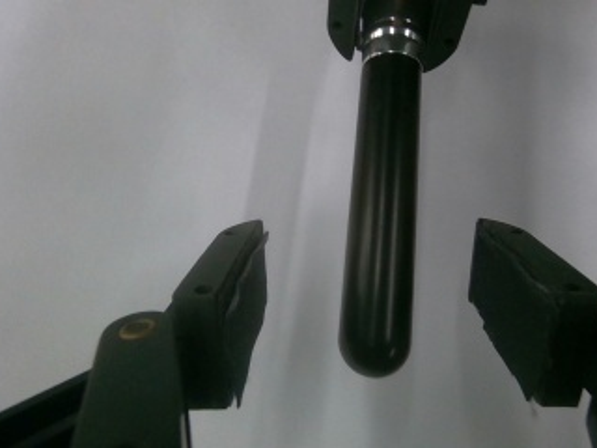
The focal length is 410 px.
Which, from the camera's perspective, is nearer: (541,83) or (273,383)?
(273,383)

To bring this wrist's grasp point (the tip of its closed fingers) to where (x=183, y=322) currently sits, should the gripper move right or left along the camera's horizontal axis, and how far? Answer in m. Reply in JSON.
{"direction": "left", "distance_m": 0.038}

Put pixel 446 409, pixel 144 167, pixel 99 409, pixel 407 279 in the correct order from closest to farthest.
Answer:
pixel 99 409 < pixel 407 279 < pixel 446 409 < pixel 144 167

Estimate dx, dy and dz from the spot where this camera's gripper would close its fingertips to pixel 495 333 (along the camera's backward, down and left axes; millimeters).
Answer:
(28, 16, -24)

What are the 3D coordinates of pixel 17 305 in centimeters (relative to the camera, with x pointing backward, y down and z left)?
(-15.4, 2.9, 10.1)

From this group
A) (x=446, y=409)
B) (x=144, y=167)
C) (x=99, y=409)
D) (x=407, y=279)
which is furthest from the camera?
(x=144, y=167)

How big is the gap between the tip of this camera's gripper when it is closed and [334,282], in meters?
0.043

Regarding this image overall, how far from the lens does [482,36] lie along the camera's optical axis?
173 millimetres

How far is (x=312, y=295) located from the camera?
0.496ft

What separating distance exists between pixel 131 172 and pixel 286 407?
0.107 m

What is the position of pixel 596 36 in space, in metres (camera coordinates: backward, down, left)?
(-0.171, -0.085, -0.134)

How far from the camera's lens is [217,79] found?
172mm

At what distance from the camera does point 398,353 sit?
3.36 inches

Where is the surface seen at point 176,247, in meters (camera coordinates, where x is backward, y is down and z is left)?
(-0.157, 0.009, 0.046)

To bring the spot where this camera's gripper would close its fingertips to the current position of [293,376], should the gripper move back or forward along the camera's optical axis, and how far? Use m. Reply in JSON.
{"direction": "forward", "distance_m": 0.033}

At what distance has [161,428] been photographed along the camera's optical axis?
0.049 meters

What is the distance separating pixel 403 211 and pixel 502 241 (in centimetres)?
2.2

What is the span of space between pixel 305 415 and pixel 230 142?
0.107 meters

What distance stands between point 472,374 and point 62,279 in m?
0.155

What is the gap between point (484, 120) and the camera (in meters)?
0.164

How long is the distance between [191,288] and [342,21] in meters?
0.086

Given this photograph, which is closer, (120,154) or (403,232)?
(403,232)

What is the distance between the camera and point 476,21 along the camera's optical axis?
0.174 m

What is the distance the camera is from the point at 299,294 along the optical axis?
0.152m

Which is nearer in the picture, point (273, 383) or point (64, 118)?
point (273, 383)

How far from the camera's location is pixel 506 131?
0.163 metres

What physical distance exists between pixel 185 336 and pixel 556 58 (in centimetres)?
19.0
